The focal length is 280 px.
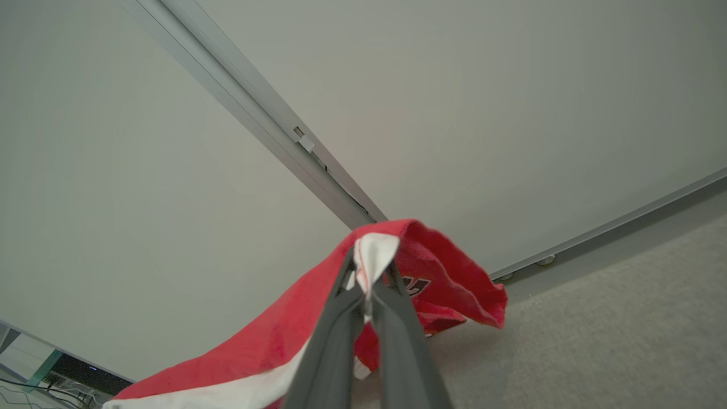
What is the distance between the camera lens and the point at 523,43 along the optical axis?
29.4 centimetres

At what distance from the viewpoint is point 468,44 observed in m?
0.293

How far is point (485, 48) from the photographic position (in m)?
0.295
